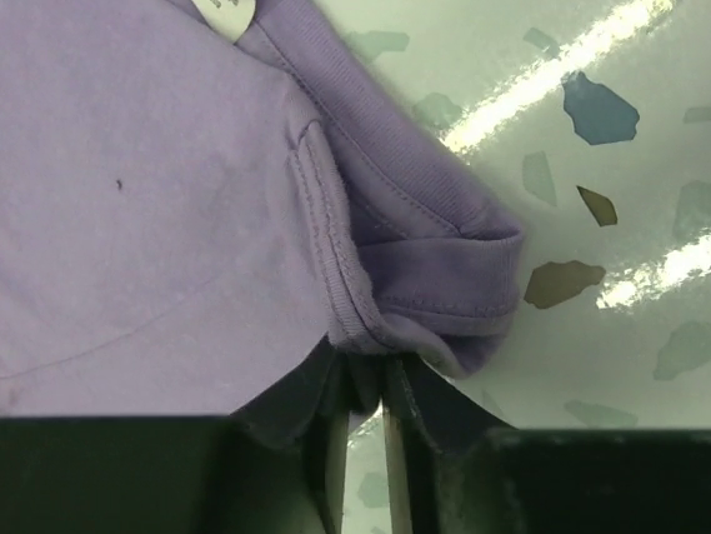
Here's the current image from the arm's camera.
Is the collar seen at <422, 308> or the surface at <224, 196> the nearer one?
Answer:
The collar seen at <422, 308>
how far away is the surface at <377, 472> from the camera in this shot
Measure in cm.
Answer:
16.5 centimetres
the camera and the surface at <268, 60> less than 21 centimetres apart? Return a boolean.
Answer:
True
